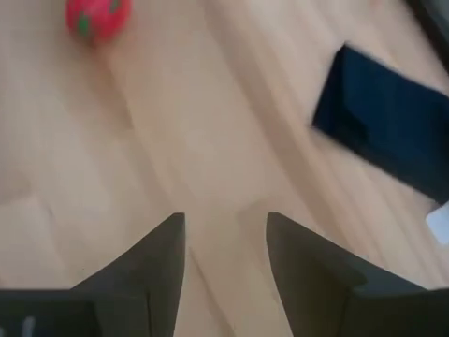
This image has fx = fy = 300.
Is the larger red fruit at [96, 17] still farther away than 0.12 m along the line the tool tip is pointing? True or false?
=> True
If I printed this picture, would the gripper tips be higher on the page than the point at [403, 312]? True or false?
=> True
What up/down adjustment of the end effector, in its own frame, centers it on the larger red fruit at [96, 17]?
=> 0.085 m up
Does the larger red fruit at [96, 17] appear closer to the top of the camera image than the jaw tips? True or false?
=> True
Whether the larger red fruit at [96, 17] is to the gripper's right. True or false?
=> False
